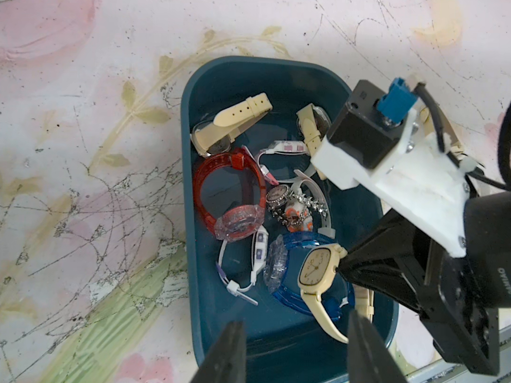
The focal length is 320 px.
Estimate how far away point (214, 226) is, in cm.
25.0
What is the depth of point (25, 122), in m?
0.254
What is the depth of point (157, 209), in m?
0.273
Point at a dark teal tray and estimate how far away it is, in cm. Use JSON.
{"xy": [296, 361], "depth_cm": 26.1}
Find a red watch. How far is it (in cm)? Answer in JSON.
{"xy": [236, 225], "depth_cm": 24.8}
